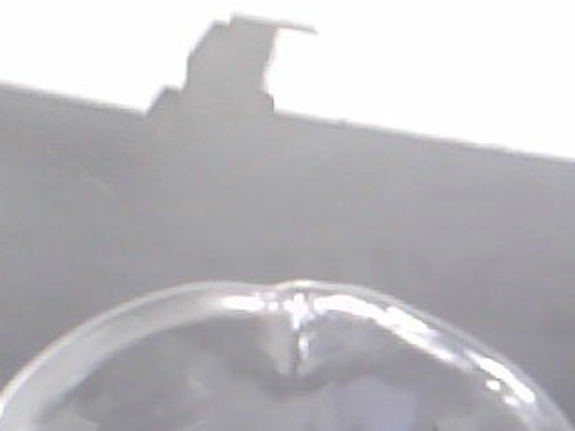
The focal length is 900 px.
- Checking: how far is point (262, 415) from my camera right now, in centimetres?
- 12.0 cm
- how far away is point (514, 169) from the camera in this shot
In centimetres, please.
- 57.7 cm
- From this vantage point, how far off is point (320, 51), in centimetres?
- 65.1 cm
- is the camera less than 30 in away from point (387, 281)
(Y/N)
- Y
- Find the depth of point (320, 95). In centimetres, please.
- 61.5 cm
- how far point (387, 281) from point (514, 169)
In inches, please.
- 6.5 in
